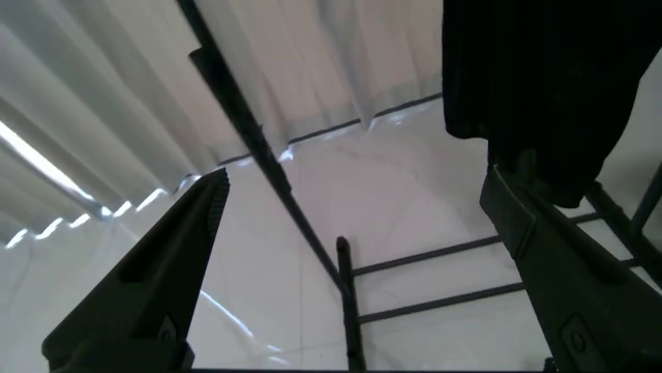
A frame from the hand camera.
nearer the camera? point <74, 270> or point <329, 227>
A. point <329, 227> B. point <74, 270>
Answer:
A
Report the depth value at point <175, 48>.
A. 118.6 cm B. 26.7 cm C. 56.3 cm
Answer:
A
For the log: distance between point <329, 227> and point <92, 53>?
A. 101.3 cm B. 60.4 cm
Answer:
A
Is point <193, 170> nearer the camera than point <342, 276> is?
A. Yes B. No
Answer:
B
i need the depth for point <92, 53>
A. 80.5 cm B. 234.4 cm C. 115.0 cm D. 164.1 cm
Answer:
C
